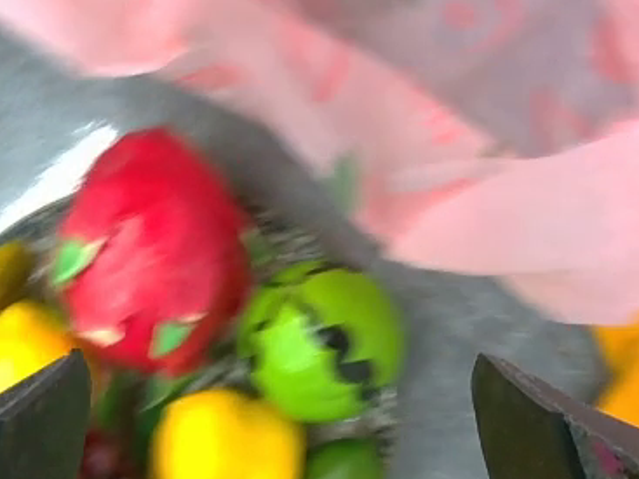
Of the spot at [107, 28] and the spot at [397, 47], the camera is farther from the spot at [397, 47].
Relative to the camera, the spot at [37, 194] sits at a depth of thirty-nine centimetres.
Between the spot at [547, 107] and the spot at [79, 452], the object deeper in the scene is the spot at [547, 107].
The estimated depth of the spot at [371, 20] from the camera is forty-one centimetres.
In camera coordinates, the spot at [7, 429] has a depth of ten centimetres.
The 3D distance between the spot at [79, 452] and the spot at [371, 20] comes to thirty-four centimetres.
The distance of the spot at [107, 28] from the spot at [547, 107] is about twenty-eight centimetres.
